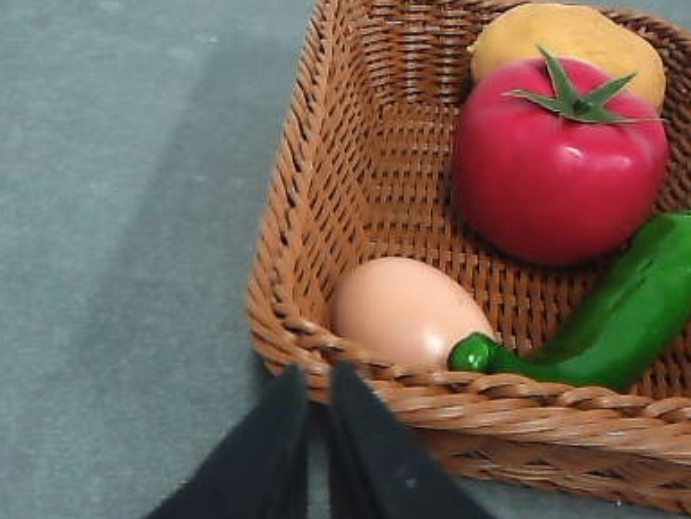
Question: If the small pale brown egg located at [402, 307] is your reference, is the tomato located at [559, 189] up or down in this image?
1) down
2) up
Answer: 2)

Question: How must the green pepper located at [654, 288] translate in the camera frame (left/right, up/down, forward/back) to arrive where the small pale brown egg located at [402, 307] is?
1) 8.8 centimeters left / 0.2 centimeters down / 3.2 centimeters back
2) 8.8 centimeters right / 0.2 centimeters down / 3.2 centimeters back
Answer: 1)

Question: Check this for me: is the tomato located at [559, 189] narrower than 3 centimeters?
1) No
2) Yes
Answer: 1)

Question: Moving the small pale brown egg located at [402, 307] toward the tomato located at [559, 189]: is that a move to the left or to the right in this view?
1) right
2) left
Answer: 1)

